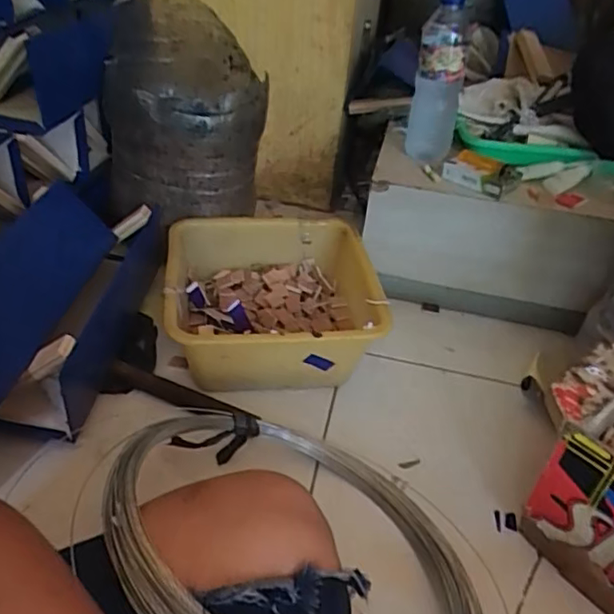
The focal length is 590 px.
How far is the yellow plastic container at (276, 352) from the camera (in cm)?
80.5
